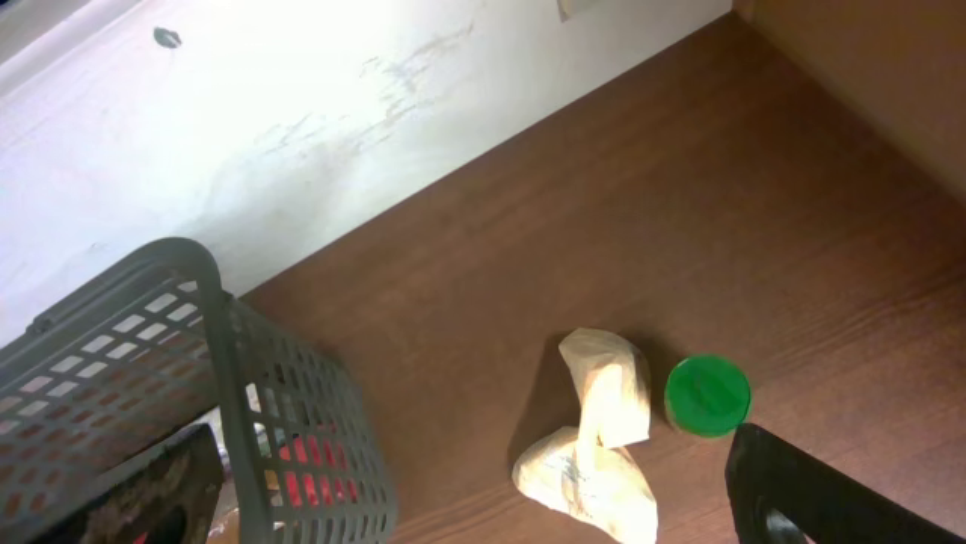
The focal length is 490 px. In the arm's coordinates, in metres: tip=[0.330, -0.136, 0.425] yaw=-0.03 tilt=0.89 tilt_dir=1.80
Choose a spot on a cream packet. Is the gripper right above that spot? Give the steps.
Cream packet: at (590, 435)
Spot straight below the gripper: (611, 483)
Error right in the image ~ -0.014 m
Error up in the image ~ 0.040 m
Image right, in the arm's axes = (cos(yaw), sin(yaw)) = (cos(-0.03), sin(-0.03)) = (1.000, -0.030)
Image up, in the arm's axes = (-sin(yaw), cos(yaw)) = (0.030, 1.000)
Move = error right * image right + error up * image up = -0.014 * (1.000, -0.030) + 0.040 * (0.030, 1.000) = (-0.013, 0.040) m
New position = tip + move = (0.330, -0.136) + (-0.013, 0.040) = (0.317, -0.096) m
Length of the move = sqrt((-0.013)**2 + 0.040**2) = 0.042 m
Lined up (within 0.02 m)? 0.042 >= 0.02, so no
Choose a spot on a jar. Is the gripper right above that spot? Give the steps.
Jar: at (707, 396)
Spot straight below the gripper: (611, 483)
Error right in the image ~ 0.086 m
Error up in the image ~ 0.067 m
Image right, in the arm's axes = (cos(yaw), sin(yaw)) = (cos(-0.03), sin(-0.03)) = (1.000, -0.030)
Image up, in the arm's axes = (-sin(yaw), cos(yaw)) = (0.030, 1.000)
Move = error right * image right + error up * image up = 0.086 * (1.000, -0.030) + 0.067 * (0.030, 1.000) = (0.088, 0.064) m
New position = tip + move = (0.330, -0.136) + (0.088, 0.064) = (0.418, -0.072) m
Length of the move = sqrt(0.088**2 + 0.064**2) = 0.109 m
Lined up (within 0.02 m)? 0.109 >= 0.02, so no
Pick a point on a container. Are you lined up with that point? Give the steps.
Container: at (287, 393)
Spot straight below the gripper: (611, 483)
Error right in the image ~ -0.248 m
Error up in the image ~ 0.066 m
Image right, in the arm's axes = (cos(yaw), sin(yaw)) = (cos(-0.03), sin(-0.03)) = (1.000, -0.030)
Image up, in the arm's axes = (-sin(yaw), cos(yaw)) = (0.030, 1.000)
Move = error right * image right + error up * image up = -0.248 * (1.000, -0.030) + 0.066 * (0.030, 1.000) = (-0.246, 0.073) m
New position = tip + move = (0.330, -0.136) + (-0.246, 0.073) = (0.084, -0.063) m
Length of the move = sqrt((-0.246)**2 + 0.073**2) = 0.257 m
Lined up (within 0.02 m)? 0.257 >= 0.02, so no
